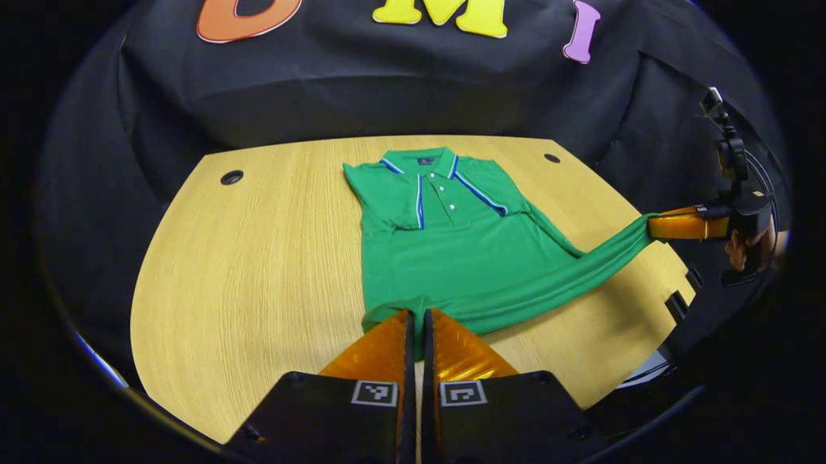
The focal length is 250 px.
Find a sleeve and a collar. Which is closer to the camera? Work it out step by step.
Sleeve: at (385, 190), depth ≈ 42.2 cm
Collar: at (403, 161), depth ≈ 50.3 cm
Depths: 42.2 < 50.3
Closer to the camera: sleeve
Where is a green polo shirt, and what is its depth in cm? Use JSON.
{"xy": [470, 256], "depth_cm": 33.5}
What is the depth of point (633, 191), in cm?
86.8
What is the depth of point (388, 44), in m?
0.435
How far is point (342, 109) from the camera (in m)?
0.527
